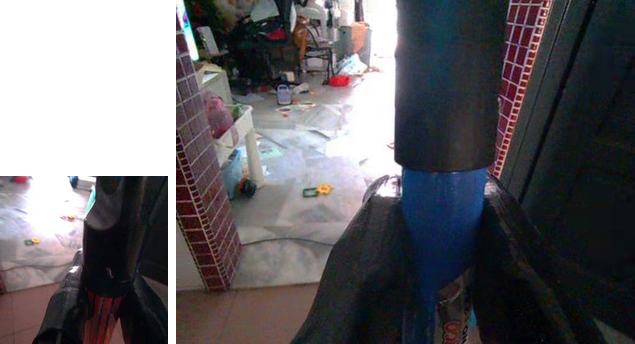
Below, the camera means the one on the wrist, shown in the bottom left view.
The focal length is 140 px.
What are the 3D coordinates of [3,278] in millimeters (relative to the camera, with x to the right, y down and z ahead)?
(-500, 112, 906)

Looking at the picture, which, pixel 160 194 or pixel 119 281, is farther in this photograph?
pixel 160 194

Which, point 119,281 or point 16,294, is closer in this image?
point 119,281

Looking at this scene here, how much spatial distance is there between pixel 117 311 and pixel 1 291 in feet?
3.254

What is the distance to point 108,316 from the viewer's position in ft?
0.234

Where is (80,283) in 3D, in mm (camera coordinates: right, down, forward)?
(-2, 11, 67)

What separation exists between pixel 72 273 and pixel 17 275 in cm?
106.1

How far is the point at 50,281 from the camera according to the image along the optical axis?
1032mm

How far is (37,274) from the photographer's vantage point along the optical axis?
1.064 metres

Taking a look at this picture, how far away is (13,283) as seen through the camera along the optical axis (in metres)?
0.968

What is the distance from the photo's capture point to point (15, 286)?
3.137 ft

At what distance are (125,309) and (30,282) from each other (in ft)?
3.341

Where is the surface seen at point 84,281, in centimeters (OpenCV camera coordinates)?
(0.0, 1.0, 6.5)

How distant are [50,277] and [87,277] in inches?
40.61

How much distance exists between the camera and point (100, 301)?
0.215 ft

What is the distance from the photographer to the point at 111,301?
65 millimetres

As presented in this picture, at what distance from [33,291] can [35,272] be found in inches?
6.99

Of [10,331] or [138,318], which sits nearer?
[138,318]

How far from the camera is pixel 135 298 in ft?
0.204

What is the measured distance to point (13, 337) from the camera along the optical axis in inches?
29.84
